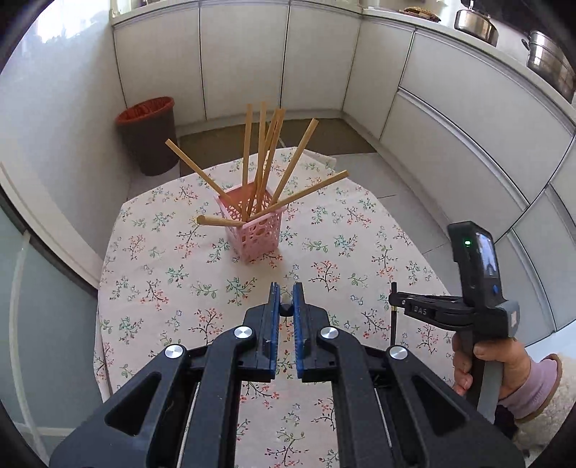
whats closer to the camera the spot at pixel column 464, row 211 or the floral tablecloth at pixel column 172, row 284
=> The floral tablecloth at pixel column 172, row 284
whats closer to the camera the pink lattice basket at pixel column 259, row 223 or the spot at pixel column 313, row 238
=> The pink lattice basket at pixel column 259, row 223
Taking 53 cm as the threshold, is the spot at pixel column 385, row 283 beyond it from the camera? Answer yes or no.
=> No
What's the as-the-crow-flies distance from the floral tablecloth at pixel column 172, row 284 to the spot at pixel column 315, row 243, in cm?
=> Roughly 25.3 cm
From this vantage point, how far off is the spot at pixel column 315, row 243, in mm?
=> Roughly 389 mm
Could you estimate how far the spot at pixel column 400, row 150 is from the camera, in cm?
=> Roughly 87.5 cm
